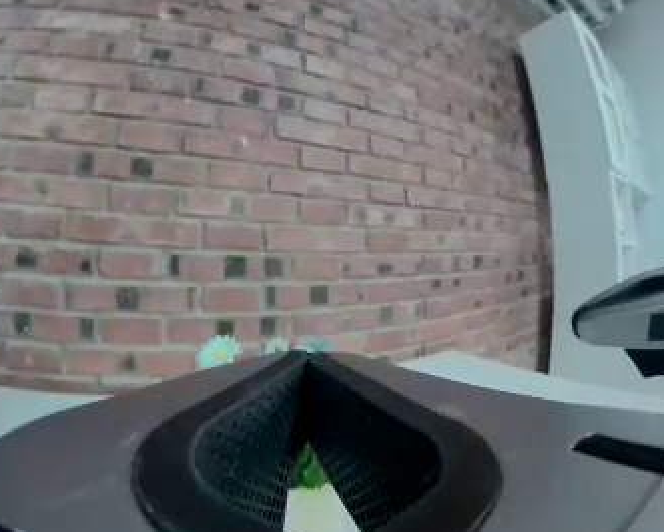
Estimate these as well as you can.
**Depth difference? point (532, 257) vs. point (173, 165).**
580 millimeters

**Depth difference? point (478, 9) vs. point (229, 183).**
402 millimeters

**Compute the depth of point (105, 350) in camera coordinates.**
451 millimeters

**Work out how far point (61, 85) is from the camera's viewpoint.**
361 millimeters

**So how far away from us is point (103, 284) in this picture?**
444 millimeters

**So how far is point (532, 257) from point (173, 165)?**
1210 millimeters

